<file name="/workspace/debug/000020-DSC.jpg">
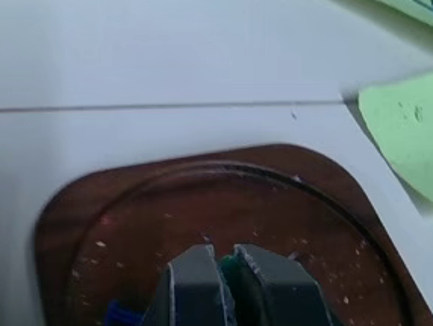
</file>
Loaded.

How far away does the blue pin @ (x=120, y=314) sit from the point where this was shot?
approx. 14.3 centimetres
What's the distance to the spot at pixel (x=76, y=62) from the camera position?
approx. 21.4 centimetres
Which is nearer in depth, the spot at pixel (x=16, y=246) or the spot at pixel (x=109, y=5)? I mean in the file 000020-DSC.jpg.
the spot at pixel (x=16, y=246)
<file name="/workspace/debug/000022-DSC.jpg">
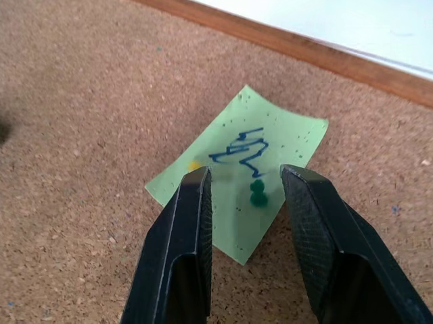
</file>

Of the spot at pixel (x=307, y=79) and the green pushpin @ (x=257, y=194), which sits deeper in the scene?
the spot at pixel (x=307, y=79)
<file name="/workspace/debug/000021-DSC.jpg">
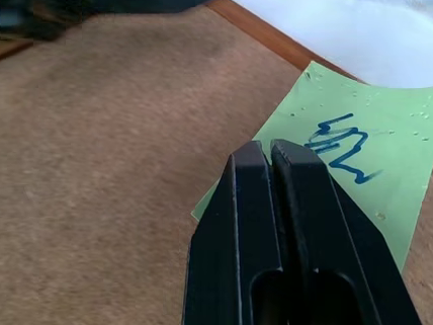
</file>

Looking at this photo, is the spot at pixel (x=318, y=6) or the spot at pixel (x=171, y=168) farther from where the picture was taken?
the spot at pixel (x=318, y=6)
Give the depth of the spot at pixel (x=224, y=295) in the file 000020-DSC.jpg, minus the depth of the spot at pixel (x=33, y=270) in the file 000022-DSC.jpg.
-2.8 centimetres
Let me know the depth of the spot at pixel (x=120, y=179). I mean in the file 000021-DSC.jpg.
approx. 21.0 centimetres
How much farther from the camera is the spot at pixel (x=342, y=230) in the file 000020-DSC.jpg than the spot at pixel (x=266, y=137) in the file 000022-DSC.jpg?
4.0 centimetres
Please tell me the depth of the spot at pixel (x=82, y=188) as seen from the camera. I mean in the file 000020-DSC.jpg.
approx. 16.4 centimetres
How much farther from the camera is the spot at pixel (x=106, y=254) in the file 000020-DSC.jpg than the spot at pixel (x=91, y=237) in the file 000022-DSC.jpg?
3.9 centimetres
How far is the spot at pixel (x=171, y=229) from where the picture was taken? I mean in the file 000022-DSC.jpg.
approx. 6.5 centimetres
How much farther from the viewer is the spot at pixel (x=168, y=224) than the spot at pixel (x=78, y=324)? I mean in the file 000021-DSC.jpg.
approx. 2.7 centimetres
